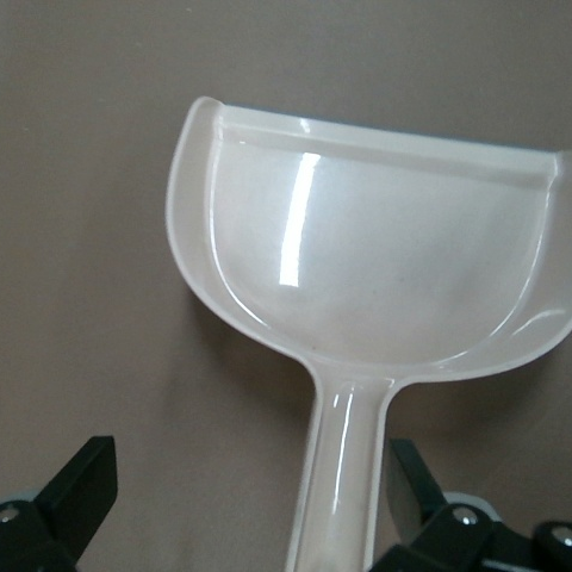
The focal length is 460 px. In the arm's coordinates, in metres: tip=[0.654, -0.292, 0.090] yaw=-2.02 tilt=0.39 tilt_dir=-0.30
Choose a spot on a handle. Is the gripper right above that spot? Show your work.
Handle: pixel (334, 524)
Going straight down, the gripper lands at: (273, 453)
Gap right in the image ≈ 0.030 m
Gap up in the image ≈ -0.025 m
Image right, in the arm's axes = (cos(yaw), sin(yaw)) = (cos(-2.02), sin(-2.02)) = (-0.434, -0.901)
Image up, in the arm's axes = (-sin(yaw), cos(yaw)) = (0.901, -0.434)
Move = gap right × image right + gap up × image up = 0.030 × (-0.434, -0.901) + (-0.025) × (0.901, -0.434) = (-0.036, -0.016) m
Goal = tip + move = (0.654, -0.292) + (-0.036, -0.016) = (0.618, -0.308) m
Distance to move = √((-0.036)² + (-0.016)²) = 0.039 m
Lined up (within 0.02 m)? 0.039 ≥ 0.02, so no
